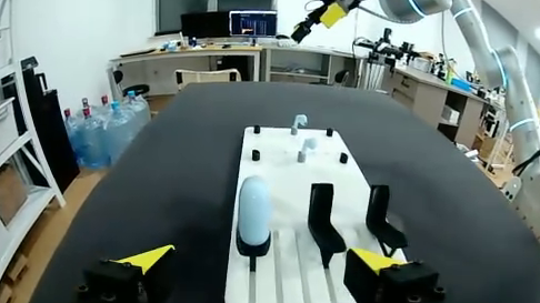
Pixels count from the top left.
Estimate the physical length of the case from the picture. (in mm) 51
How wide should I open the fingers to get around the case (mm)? 23
